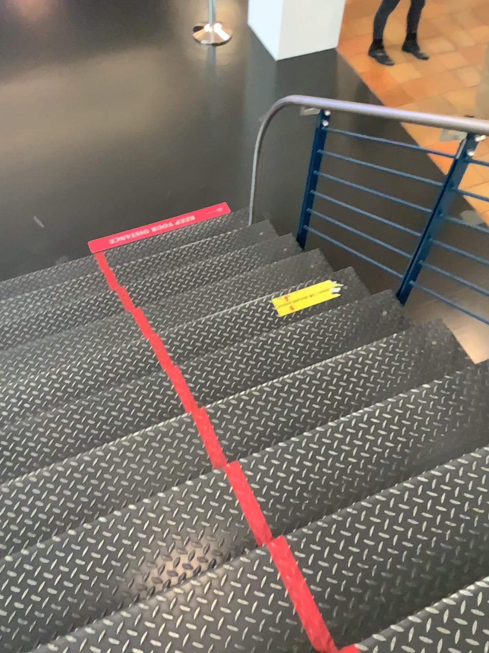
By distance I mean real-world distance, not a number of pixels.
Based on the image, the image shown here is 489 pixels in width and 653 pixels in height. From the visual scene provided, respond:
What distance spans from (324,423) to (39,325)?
172cm

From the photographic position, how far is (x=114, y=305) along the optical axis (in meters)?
3.14

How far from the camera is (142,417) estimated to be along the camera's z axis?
2.23m

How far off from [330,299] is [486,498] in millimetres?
1349

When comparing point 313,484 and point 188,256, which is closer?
point 313,484

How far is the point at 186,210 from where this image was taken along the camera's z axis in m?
4.31

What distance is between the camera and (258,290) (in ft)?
9.99

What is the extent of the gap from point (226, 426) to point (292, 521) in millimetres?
481

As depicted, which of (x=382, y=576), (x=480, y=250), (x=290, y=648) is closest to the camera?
(x=290, y=648)

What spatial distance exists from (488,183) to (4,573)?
402 cm

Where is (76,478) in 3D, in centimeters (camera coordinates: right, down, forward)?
(-54, 49, 198)

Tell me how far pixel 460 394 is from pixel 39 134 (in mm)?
3876

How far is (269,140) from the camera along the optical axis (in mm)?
4569

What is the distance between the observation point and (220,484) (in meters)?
1.83

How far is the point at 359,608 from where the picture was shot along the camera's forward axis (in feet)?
4.80

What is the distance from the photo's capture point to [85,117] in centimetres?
482

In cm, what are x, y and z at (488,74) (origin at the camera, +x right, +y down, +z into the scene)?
(179, -184, 446)

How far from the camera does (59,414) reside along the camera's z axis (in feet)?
7.65

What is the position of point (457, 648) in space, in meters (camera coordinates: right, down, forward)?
(0.45, 0.68, 1.29)

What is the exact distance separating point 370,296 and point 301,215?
62.0 inches

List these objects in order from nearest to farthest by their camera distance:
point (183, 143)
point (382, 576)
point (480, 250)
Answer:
point (382, 576), point (480, 250), point (183, 143)

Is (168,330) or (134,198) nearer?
(168,330)
